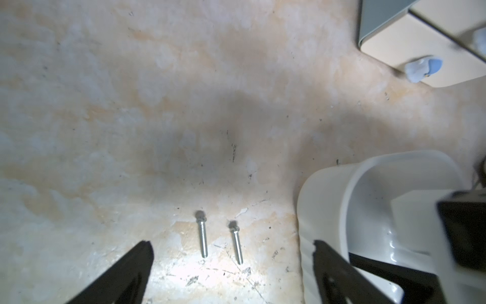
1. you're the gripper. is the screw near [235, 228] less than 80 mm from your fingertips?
yes
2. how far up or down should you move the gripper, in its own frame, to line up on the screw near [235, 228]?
down by 42 mm
